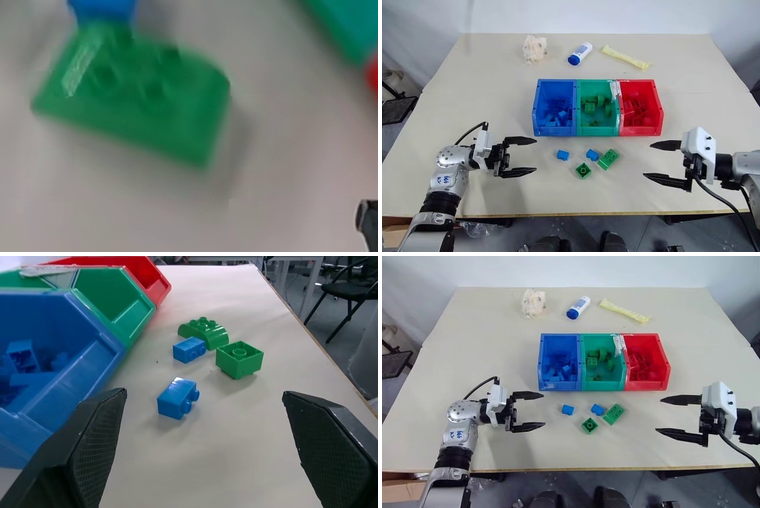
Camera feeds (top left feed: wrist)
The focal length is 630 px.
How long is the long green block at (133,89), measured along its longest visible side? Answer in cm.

Somewhere around 5.9 cm.

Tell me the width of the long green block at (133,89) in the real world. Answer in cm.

Around 3.3 cm, I'd say.

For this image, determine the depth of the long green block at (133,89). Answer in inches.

Its depth is about 7.9 in.

